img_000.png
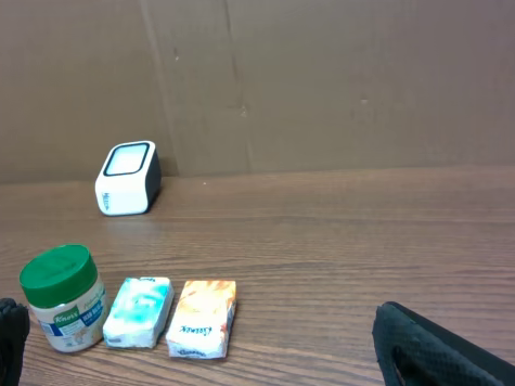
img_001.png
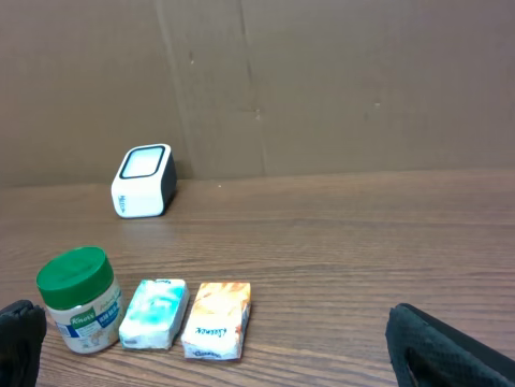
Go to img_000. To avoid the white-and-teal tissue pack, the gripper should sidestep right.
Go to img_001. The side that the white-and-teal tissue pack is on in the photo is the left.
